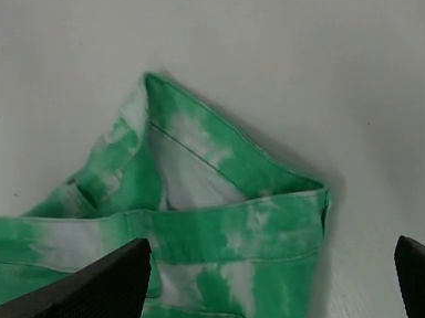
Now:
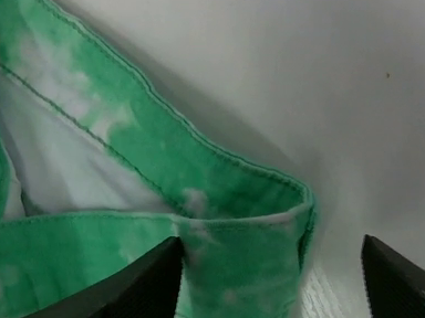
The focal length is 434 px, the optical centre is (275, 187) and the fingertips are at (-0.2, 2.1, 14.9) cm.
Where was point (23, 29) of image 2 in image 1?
[175, 110]
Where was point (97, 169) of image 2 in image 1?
[210, 184]
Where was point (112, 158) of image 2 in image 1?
[219, 177]
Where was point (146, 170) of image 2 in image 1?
[238, 182]
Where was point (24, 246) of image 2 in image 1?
[168, 227]
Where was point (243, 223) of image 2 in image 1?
[290, 196]
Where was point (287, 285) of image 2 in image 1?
[314, 234]
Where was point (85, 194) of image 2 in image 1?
[202, 200]
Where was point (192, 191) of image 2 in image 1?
[264, 191]
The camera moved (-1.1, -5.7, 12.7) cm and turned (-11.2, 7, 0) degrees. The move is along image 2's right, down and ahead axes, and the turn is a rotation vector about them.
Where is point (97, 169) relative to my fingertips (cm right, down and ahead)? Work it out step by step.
In image 1: (210, 184)
Lens distortion: small
Corrected for the turn = (210, 184) rotated by (11.2, -7, 0) degrees = (152, 97)
Shift in y = 97 - 169 = -72 px
Pixels from centre = 97 - 187 = -90 px
Depth = (focal length × move down - pixels from centre × move ahead) / shift = (434 × (-5.7) - (-90) × 12.7) / (-72) = (-2473.8 - (-1143)) / (-72) = -1330.8 / (-72) = 18.5 cm
Right of the camera = (x - centre x) × depth / focal length = (97 - 275) × 18.5 / 434 = -7.6 cm
Down from the camera = (y - centre y) × depth / focal length = (169 - 187) × 18.5 / 434 = -0.8 cm
Offset = (right, down, depth) - fingertips = (-7.6, -0.8, 18.5) - (-0.2, 2.1, 14.9) = (-7.4, -2.9, 3.6) cm
Between the fingers? no
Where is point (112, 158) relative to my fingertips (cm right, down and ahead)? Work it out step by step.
In image 1: (219, 177)
Lens distortion: small
Corrected for the turn = (219, 177) rotated by (11.2, -7, 0) degrees = (162, 89)
Shift in y = 89 - 158 = -69 px
Pixels from centre = 89 - 187 = -98 px
Depth = (focal length × move down - pixels from centre × move ahead) / shift = (434 × (-5.7) - (-98) × 12.7) / (-69) = (-2473.8 - (-1244.6)) / (-69) = -1229.2 / (-69) = 17.8 cm
Right of the camera = (x - centre x) × depth / focal length = (112 - 275) × 17.8 / 434 = -6.7 cm
Down from the camera = (y - centre y) × depth / focal length = (158 - 187) × 17.8 / 434 = -1.2 cm
Offset = (right, down, depth) - fingertips = (-6.7, -1.2, 17.8) - (-0.2, 2.1, 14.9) = (-6.5, -3.3, 2.9) cm
Between the fingers? no
